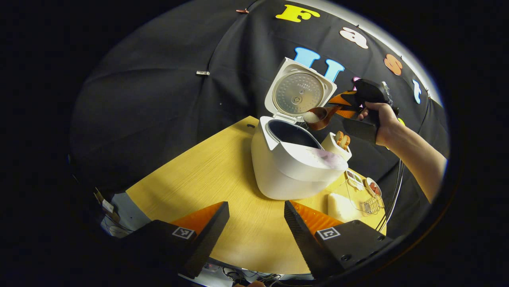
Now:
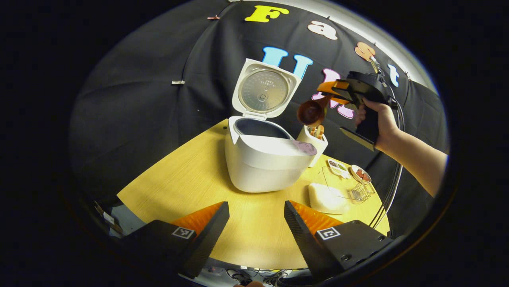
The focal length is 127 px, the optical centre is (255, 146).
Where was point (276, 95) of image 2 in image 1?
[310, 100]
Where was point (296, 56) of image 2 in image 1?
[327, 61]
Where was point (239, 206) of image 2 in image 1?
[263, 212]
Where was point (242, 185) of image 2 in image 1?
[269, 192]
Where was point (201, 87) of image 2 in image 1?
[227, 81]
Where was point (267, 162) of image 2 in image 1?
[304, 173]
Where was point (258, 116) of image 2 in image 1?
[288, 119]
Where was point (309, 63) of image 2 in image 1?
[340, 70]
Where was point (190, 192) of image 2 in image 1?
[212, 194]
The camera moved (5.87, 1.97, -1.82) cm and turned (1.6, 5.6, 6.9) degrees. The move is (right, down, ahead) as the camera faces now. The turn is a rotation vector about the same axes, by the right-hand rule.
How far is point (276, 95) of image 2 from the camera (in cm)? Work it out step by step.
In image 1: (310, 100)
Lens distortion: too large to triangulate
Estimated depth ≈ 47.1 cm
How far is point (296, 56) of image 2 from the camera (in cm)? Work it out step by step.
In image 1: (327, 61)
Lens distortion: too large to triangulate
Estimated depth ≈ 57.8 cm
